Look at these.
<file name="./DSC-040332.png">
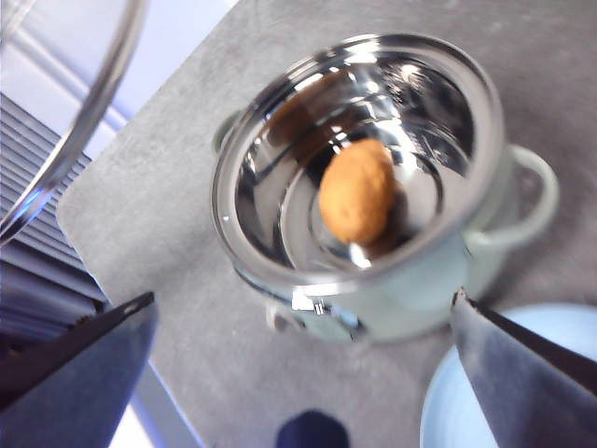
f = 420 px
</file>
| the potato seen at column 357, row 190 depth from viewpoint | 13.6 inches |
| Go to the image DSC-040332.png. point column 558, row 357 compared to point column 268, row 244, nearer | Point column 558, row 357 |
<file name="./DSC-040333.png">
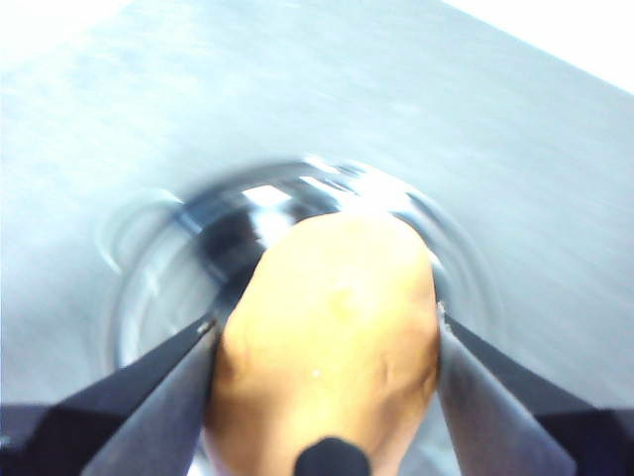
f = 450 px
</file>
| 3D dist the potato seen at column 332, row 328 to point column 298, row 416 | 0.8 inches |
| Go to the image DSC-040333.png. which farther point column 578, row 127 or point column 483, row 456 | Point column 578, row 127 |
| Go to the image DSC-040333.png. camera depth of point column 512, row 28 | 23.4 inches |
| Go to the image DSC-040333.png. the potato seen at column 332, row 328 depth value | 3.9 inches |
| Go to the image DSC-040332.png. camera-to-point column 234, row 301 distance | 18.5 inches |
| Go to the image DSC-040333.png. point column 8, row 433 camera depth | 2.1 inches |
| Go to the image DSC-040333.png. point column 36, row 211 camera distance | 18.2 inches |
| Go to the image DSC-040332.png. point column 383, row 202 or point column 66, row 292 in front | Point column 383, row 202 |
